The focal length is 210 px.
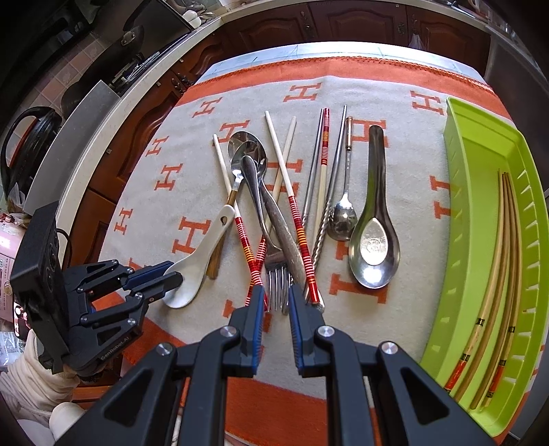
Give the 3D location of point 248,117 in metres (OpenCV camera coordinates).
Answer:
(-0.038, -0.165, 0.256)

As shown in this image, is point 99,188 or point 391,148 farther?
point 99,188

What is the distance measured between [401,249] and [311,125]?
16.6 centimetres

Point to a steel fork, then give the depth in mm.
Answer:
(276, 277), 170 mm

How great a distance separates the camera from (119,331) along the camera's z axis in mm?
120

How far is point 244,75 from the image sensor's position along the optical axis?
31.2 centimetres

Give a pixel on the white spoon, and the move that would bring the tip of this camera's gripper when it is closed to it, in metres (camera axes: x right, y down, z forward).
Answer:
(195, 263), offset (-0.077, -0.010, 0.061)

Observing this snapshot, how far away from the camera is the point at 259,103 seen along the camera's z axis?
0.857ft

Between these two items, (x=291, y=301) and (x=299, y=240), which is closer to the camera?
(x=291, y=301)

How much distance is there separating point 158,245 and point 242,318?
191 mm

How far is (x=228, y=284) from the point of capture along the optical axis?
0.184 m

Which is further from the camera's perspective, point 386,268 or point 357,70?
point 357,70

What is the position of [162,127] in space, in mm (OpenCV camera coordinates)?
(-234, -226, 346)

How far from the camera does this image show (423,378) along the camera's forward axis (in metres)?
0.046

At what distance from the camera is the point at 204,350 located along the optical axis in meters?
0.067

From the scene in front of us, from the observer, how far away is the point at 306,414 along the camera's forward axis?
12.3cm

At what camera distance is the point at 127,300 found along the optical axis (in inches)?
5.71

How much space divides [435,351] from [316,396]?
0.096 metres

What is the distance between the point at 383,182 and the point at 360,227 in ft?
0.136

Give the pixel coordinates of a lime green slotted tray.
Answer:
[463, 191]
